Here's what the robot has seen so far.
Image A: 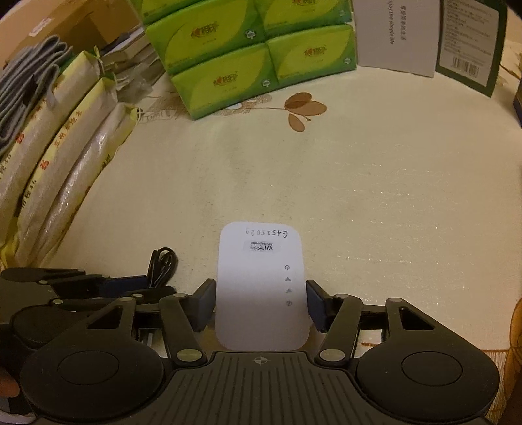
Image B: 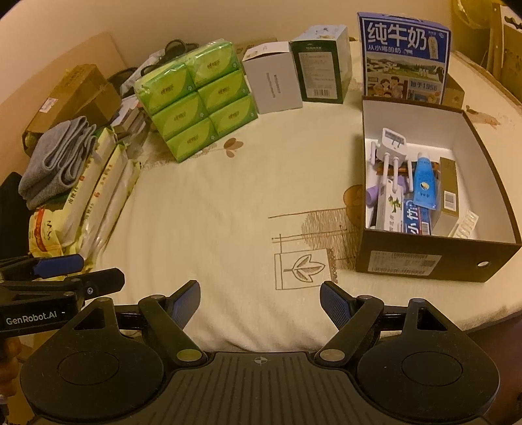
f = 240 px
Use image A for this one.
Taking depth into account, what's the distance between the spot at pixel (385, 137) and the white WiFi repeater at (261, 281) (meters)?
0.211 m
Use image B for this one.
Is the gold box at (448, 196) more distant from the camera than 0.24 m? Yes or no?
Yes
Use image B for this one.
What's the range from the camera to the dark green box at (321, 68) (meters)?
0.558 m
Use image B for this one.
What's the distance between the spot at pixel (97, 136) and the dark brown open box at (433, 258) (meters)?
0.783 m
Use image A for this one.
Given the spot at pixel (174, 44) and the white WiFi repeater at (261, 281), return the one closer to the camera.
The white WiFi repeater at (261, 281)
